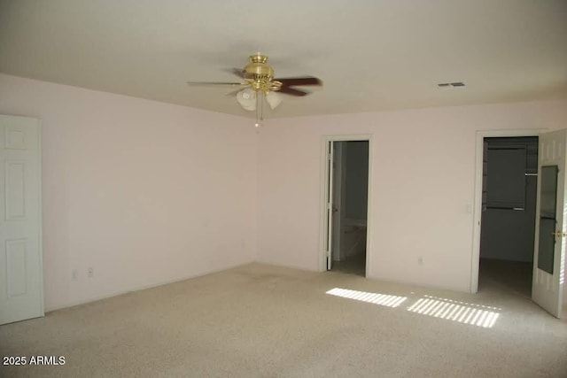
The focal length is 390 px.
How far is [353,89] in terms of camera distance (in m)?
4.27

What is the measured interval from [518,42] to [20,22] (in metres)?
3.28

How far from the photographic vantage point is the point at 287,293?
4969 millimetres

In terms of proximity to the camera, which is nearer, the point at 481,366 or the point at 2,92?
the point at 481,366

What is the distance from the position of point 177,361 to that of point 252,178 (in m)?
4.04

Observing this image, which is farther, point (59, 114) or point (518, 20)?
point (59, 114)

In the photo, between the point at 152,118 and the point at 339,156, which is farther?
the point at 339,156

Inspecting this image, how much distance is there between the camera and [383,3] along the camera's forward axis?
7.01 feet

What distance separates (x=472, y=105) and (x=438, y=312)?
2637 millimetres

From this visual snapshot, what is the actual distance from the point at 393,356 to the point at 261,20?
275 centimetres

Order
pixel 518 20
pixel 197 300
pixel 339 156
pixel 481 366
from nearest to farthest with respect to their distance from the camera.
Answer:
pixel 518 20, pixel 481 366, pixel 197 300, pixel 339 156

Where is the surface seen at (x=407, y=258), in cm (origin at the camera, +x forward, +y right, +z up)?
(552, 175, -97)

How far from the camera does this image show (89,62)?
3.36 meters

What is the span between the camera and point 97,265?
4.59m

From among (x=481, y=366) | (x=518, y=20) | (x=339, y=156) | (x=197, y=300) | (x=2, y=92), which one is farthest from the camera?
(x=339, y=156)

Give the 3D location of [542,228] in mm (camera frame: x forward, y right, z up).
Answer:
(4582, 3017, -464)

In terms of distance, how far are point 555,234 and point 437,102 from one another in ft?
6.49

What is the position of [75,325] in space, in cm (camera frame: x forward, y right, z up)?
(377, -199, -131)

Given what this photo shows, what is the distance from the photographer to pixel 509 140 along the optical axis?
738 centimetres

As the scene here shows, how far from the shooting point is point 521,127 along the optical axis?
479 centimetres

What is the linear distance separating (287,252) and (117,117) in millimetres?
3358

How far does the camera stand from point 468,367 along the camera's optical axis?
3.05 metres

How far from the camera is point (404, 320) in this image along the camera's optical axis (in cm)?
407
